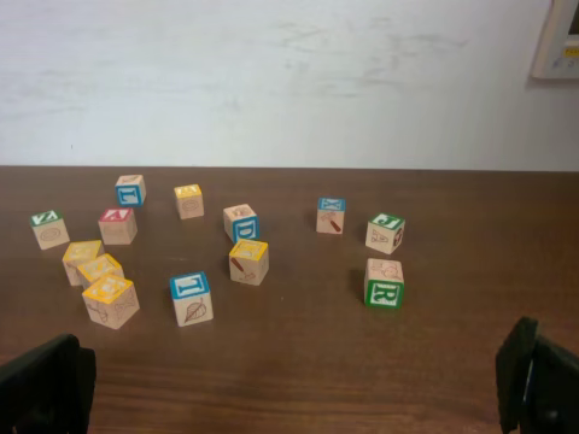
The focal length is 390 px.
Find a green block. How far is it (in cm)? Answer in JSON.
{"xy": [384, 291], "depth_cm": 33.8}
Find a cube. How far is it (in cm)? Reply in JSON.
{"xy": [247, 257], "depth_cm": 36.4}
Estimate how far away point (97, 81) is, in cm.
57.2
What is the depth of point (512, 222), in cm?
47.9
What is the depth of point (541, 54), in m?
0.532
